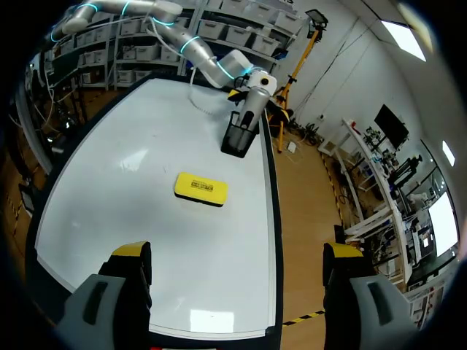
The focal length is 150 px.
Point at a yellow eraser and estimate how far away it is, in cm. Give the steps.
Position in the image: (192, 187)
Edge pixels: (175, 183), (226, 196)
Span in the image = sqrt((226 - 175)^2 + (196 - 183)^2) = 53 px
Physical span ≈ 10.9 cm
Distance from the camera = focal length * physical span / span in the image = 150 * 10.9 / 53 = 30.8 cm
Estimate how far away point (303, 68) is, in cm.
181.2
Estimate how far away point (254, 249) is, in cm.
29.6
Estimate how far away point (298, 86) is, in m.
2.070
